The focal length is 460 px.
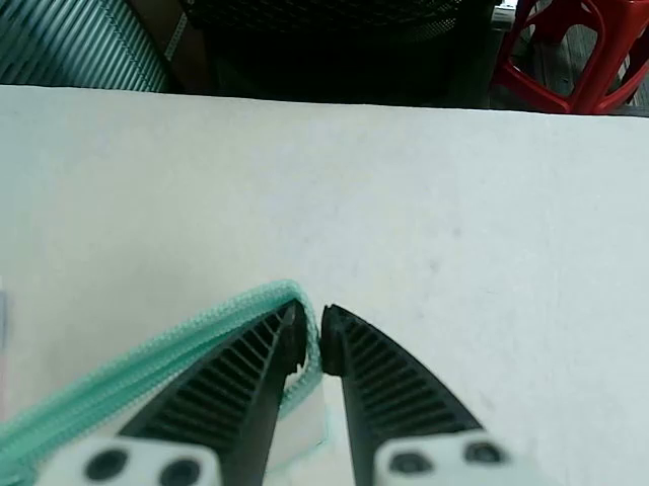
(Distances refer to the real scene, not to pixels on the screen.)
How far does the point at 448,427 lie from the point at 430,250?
27.4 centimetres

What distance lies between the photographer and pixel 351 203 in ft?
1.23

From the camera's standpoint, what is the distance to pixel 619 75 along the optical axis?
4.093 ft

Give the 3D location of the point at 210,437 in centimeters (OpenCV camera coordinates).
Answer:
(-2.4, 3.7, 8.7)

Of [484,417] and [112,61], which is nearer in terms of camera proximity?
[484,417]

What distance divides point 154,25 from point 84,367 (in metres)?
1.04

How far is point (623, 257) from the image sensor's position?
0.34 m

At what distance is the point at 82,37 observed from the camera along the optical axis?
3.135ft

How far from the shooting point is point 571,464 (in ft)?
0.95

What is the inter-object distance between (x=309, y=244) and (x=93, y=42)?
0.91m

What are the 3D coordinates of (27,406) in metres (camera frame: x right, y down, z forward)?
(-0.215, 0.114, 0.318)

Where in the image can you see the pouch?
[153, 366]

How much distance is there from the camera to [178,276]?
1.159 feet

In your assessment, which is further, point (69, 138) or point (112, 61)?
point (112, 61)

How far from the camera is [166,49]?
46.00 inches

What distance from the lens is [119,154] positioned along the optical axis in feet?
1.32

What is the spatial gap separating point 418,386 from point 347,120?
0.34 m
